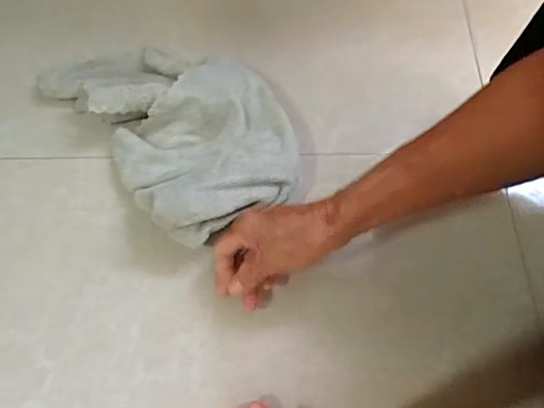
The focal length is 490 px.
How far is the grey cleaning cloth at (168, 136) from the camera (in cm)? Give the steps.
Opposite edges: (60, 65), (208, 241)
Physical span: about 23.5 cm
Apparent span = sqrt((208 - 60)^2 + (241 - 65)^2) = 230 px
Distance from the camera = focal length * physical span / apparent span = 490 * 23.5 / 230 = 50.1 cm
